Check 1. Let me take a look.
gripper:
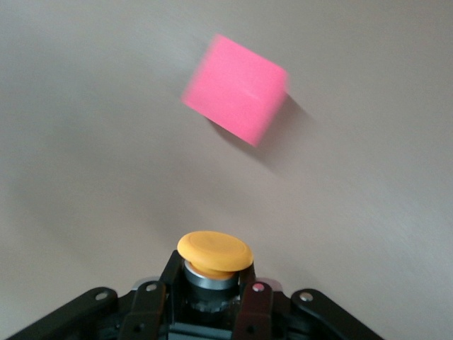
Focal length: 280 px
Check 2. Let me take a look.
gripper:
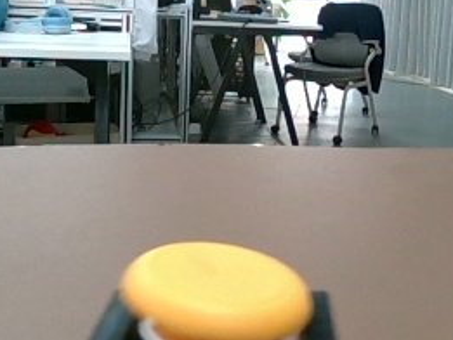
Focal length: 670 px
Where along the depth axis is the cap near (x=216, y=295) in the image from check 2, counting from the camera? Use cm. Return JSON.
{"estimate_cm": 12.9}
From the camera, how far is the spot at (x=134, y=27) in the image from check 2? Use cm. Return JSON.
{"estimate_cm": 219.7}
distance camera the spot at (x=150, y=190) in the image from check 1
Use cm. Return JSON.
{"estimate_cm": 28.4}
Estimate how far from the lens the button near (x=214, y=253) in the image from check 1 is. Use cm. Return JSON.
{"estimate_cm": 12.5}
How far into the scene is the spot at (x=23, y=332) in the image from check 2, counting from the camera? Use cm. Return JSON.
{"estimate_cm": 27.2}
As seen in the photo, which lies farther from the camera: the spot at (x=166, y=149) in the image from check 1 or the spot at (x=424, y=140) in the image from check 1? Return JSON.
{"estimate": "spot at (x=166, y=149) in the image from check 1"}
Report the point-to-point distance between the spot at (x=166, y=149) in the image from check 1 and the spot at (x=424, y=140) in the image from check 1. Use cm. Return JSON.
{"estimate_cm": 23.4}
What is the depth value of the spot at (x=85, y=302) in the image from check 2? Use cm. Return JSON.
{"estimate_cm": 29.7}
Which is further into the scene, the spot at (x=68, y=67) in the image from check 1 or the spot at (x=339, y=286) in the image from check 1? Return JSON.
{"estimate": "spot at (x=68, y=67) in the image from check 1"}
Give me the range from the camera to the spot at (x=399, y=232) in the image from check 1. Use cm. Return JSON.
{"estimate_cm": 23.4}
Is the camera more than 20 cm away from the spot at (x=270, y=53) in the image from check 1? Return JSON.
{"estimate": true}
